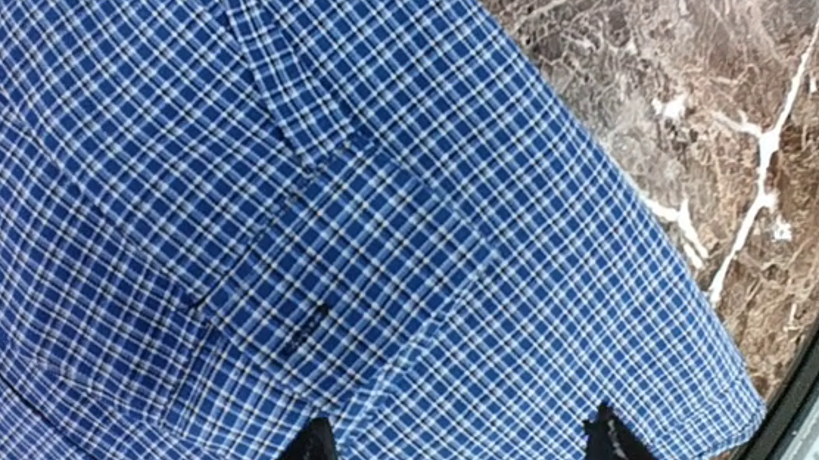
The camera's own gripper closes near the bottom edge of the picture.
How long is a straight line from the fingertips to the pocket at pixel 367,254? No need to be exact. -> ~6 centimeters
